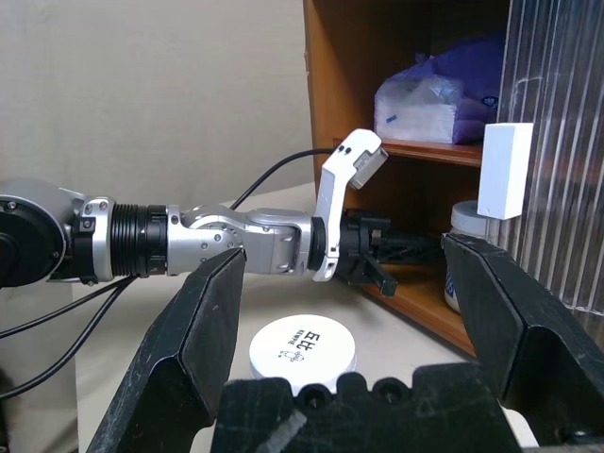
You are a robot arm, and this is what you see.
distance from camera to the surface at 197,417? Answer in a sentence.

The camera sees the surface at 197,417 at a depth of 7.3 cm.

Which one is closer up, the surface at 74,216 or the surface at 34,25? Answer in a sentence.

Checking the surface at 74,216 against the surface at 34,25, the one with less depth is the surface at 74,216.

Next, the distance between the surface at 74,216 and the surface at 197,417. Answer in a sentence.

The distance from the surface at 74,216 to the surface at 197,417 is 22.7 cm.

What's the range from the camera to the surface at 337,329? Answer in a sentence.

Measured from the camera, the surface at 337,329 is 19.8 cm away.

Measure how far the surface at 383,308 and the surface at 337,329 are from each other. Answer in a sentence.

The straight-line distance between the surface at 383,308 and the surface at 337,329 is 17.7 cm.

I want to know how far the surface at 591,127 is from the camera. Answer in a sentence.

The surface at 591,127 sits 18.5 cm from the camera.

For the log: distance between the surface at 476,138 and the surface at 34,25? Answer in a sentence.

As the crow flies, the surface at 476,138 to the surface at 34,25 is 79.6 cm.

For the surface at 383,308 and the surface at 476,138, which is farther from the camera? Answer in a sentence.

Of the surface at 383,308 and the surface at 476,138, the one farther from the camera is the surface at 383,308.

